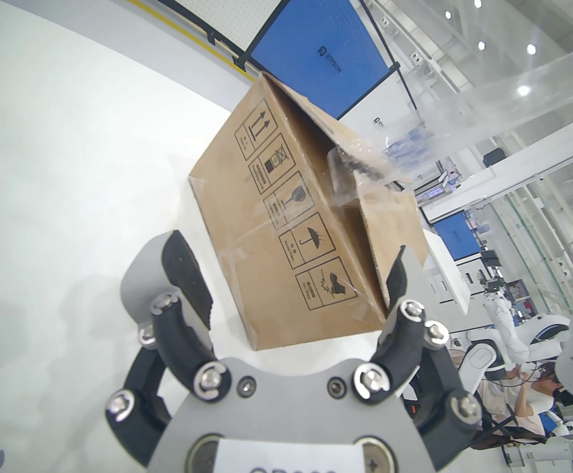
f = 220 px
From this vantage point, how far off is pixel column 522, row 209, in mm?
4564 mm
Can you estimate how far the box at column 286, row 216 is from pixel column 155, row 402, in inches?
5.8 in
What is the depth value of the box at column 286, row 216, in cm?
18.9 cm
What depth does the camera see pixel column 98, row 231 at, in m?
0.185 m
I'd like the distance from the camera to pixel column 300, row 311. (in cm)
19.3 cm
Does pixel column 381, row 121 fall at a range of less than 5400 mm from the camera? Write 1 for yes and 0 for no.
1
